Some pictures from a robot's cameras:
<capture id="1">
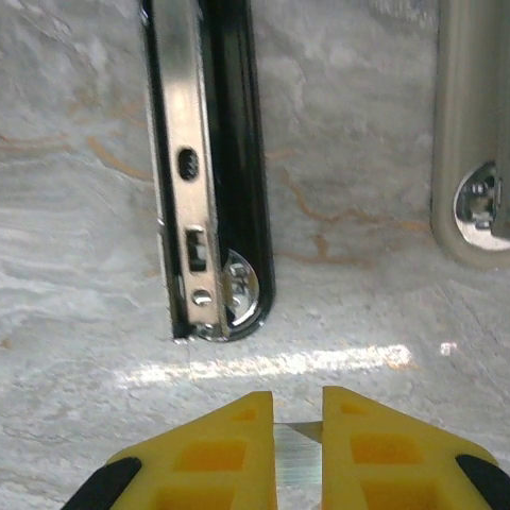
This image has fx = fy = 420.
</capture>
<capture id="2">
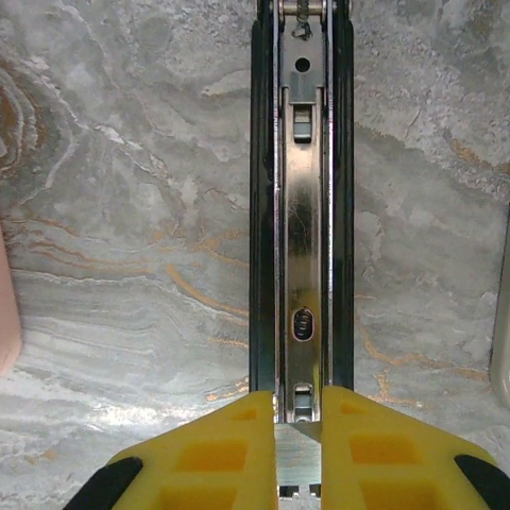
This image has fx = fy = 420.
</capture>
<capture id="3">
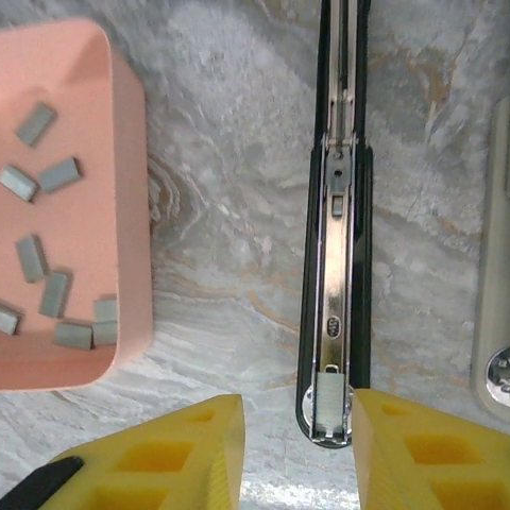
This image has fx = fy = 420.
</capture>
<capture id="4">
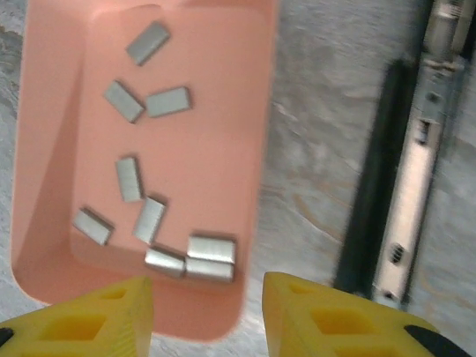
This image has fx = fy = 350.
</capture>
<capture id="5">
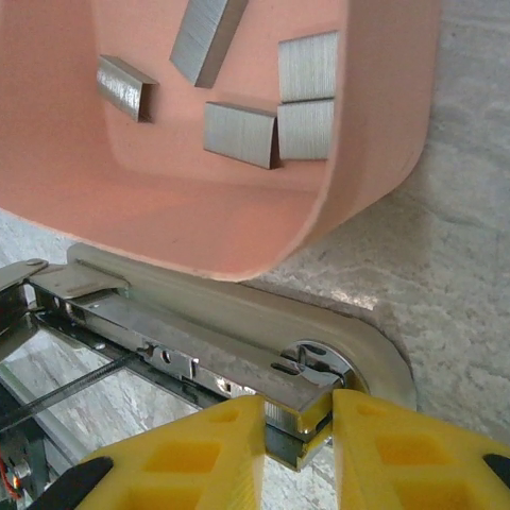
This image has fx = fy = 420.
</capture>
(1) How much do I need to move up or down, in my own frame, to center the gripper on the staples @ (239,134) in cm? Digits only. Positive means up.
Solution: 5.5
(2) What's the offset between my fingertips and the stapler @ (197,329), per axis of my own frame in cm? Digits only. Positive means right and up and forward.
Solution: -2.7, 0.5, 2.5
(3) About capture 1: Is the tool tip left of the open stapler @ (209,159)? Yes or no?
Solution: no
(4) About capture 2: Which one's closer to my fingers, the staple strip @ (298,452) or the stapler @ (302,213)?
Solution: staple strip
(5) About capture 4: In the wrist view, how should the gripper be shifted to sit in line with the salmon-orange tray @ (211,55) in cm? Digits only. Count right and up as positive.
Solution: 0.4, 4.3
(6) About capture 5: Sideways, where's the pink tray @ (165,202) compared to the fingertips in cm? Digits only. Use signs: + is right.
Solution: -3.4
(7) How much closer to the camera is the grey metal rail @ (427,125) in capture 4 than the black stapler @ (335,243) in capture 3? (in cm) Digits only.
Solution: 4.1
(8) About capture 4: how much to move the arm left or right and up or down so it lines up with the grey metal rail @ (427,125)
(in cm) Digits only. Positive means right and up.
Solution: 9.6, 2.3
